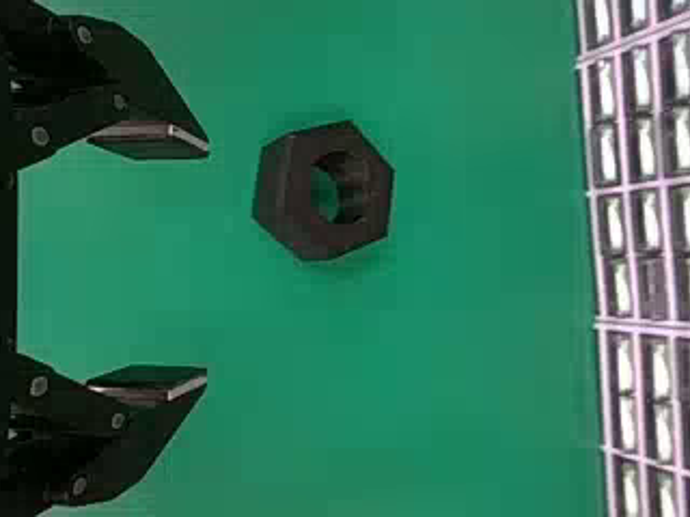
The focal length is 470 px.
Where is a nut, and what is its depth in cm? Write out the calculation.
Location: (305, 194)
Endpoints: (255, 190), (391, 190)
Size in the image = 391 - 255 = 136 px
True size: about 9.4 cm
Distance = focal length * true size / size in the image = 470 * 9.4 / 136 = 32.5 cm
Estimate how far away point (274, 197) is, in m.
0.30
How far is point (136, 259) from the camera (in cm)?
28.2
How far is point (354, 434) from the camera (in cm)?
37.2
